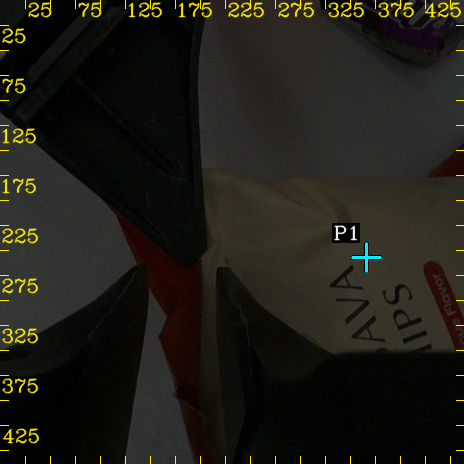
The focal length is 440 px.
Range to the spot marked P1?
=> Approximately 16 cm.
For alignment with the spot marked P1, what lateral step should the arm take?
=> It's 7 cm right.
